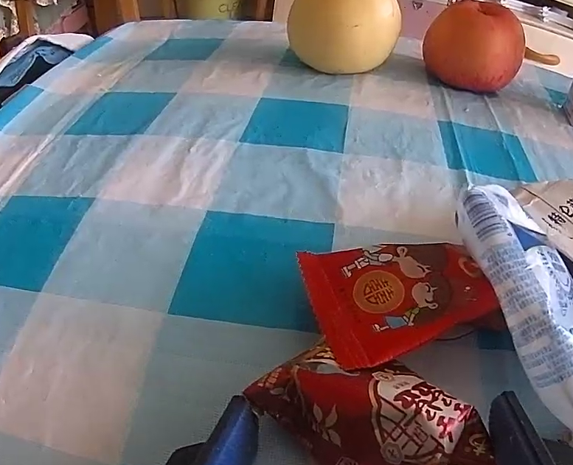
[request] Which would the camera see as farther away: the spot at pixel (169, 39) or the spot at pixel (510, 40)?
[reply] the spot at pixel (169, 39)
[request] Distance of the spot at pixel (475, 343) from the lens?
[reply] 14.6 cm
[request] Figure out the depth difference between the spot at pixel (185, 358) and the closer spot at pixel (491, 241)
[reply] 2.1 cm
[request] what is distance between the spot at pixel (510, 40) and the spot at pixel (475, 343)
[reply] 24.0 cm
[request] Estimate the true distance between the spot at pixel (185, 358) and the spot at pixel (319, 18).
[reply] 23.3 cm
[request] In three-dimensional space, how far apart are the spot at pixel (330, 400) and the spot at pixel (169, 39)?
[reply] 36.1 cm
